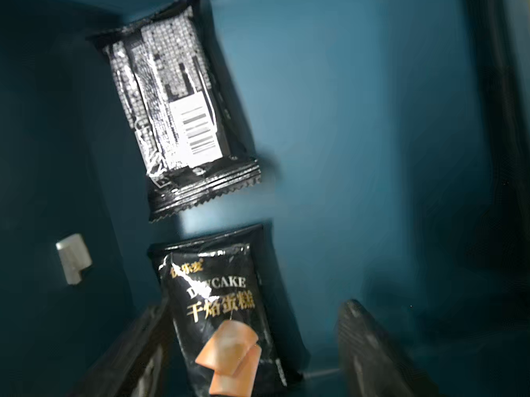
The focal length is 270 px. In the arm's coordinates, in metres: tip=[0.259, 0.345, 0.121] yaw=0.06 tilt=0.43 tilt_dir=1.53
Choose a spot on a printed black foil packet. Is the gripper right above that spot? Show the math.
Printed black foil packet: at (231, 320)
Spot straight below the gripper: (254, 281)
Offset right in the picture ~ -0.010 m
Offset up in the picture ~ -0.016 m
Picture right, in the arm's axes = (cos(yaw), sin(yaw)) = (cos(0.06), sin(0.06)) = (0.998, 0.060)
Picture up, in the arm's axes = (-sin(yaw), cos(yaw)) = (-0.060, 0.998)
Move = offset right * picture right + offset up * picture up = -0.010 * (0.998, 0.060) + (-0.016) * (-0.060, 0.998) = (-0.009, -0.017) m
Target = tip + move = (0.259, 0.345) + (-0.009, -0.017) = (0.250, 0.328) m
Length of the move = sqrt((-0.009)**2 + (-0.017)**2) = 0.019 m
Lined up (within 0.02 m)? 0.019 < 0.02, so yes
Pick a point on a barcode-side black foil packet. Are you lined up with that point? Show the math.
Barcode-side black foil packet: at (178, 107)
Spot straight below the gripper: (254, 281)
Offset right in the picture ~ -0.033 m
Offset up in the picture ~ 0.072 m
Picture right, in the arm's axes = (cos(yaw), sin(yaw)) = (cos(0.06), sin(0.06)) = (0.998, 0.060)
Picture up, in the arm's axes = (-sin(yaw), cos(yaw)) = (-0.060, 0.998)
Move = offset right * picture right + offset up * picture up = -0.033 * (0.998, 0.060) + 0.072 * (-0.060, 0.998) = (-0.037, 0.070) m
Target = tip + move = (0.259, 0.345) + (-0.037, 0.070) = (0.222, 0.415) m
Length of the move = sqrt((-0.037)**2 + 0.070**2) = 0.079 m
Lined up (within 0.02 m)? 0.079 >= 0.02, so no
